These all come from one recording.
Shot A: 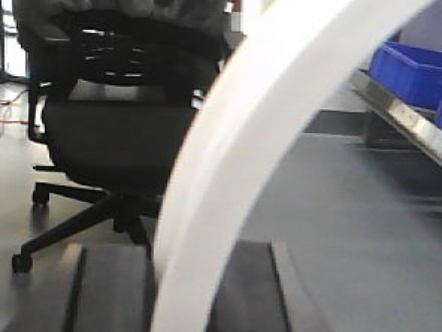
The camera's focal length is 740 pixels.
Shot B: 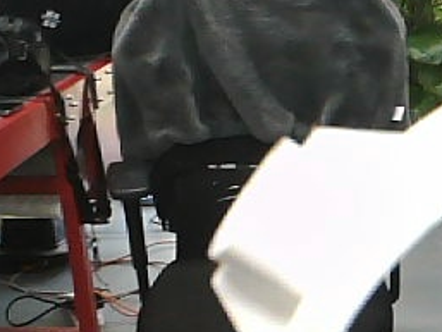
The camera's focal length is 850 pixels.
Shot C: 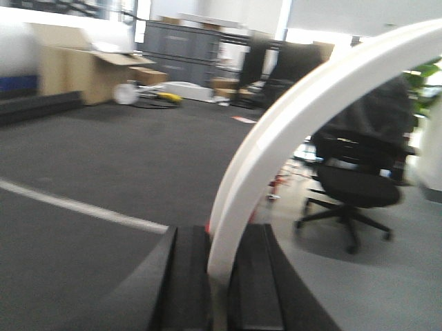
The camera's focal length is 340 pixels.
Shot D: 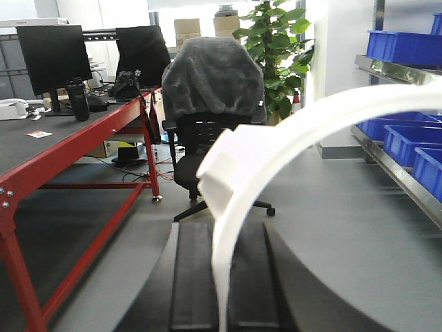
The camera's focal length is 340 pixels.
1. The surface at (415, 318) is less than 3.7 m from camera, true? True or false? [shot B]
true
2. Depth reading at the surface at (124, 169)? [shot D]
3.0 m
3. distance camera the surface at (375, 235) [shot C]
2.3 m
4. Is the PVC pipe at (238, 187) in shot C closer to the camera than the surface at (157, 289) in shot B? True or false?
true
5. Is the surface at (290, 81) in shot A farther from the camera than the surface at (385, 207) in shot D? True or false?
false
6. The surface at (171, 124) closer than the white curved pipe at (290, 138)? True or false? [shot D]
false
